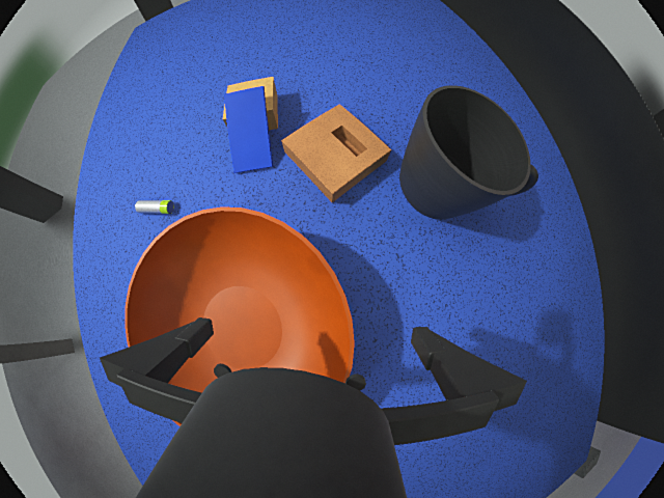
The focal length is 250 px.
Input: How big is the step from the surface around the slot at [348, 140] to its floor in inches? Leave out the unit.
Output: 0.6
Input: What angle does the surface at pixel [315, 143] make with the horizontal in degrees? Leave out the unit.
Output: 0
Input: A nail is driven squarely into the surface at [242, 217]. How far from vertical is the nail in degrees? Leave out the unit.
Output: 73
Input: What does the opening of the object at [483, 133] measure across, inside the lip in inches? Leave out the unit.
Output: 3.6
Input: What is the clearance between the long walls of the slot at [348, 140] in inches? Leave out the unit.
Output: 0.6
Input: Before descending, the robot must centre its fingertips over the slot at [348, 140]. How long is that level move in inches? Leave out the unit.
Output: 6.4
